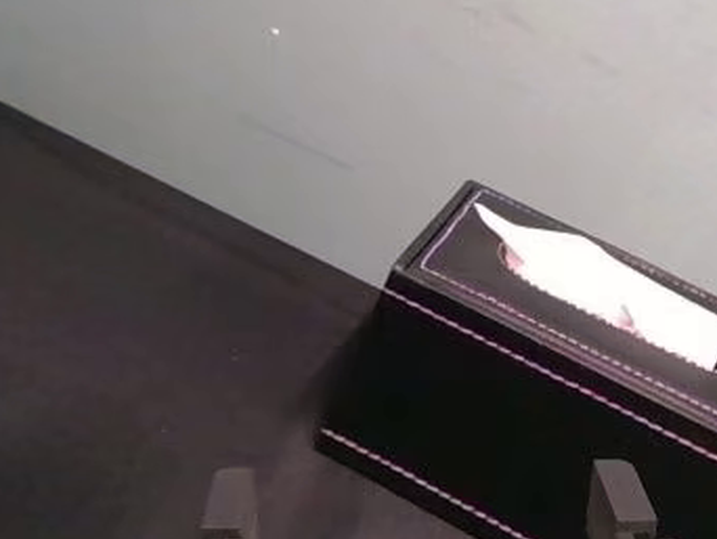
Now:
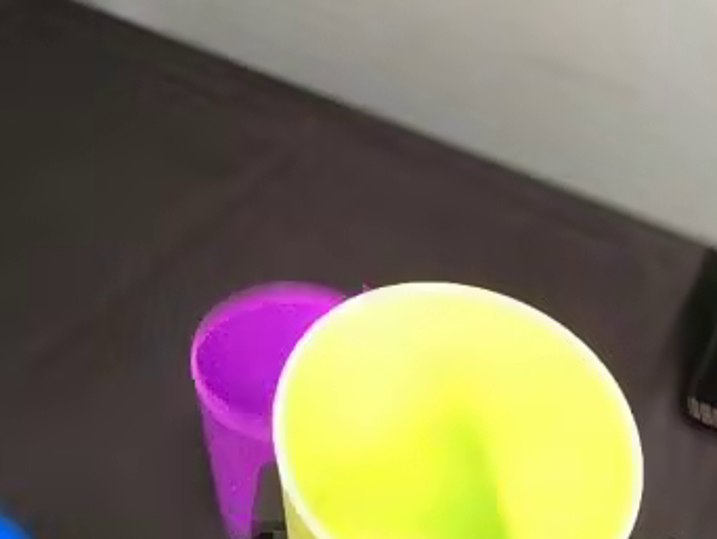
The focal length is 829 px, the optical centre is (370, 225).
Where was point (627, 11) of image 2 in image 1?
[348, 87]
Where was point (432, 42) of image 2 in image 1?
[160, 97]
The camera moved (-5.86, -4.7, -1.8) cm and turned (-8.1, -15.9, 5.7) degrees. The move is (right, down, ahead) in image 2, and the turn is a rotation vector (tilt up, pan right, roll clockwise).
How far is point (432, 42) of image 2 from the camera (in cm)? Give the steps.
Same point in image 1: (160, 97)
Lens distortion: small
With the camera's turn undone = (160, 97) rotated by (8.1, 15.9, -5.7) degrees = (374, -10)
Disparity in x = 374 - 432 = -58 px
Pixels from centre = 374 - 370 = 4 px
Depth = (focal length * move right - pixels from centre * move ahead) / disparity = (829 * (-5.86) - 4 * (-1.8)) / (-58) = (-4857.94 - (-7.2)) / (-58) = -4850.74 / (-58) = 83.6 cm
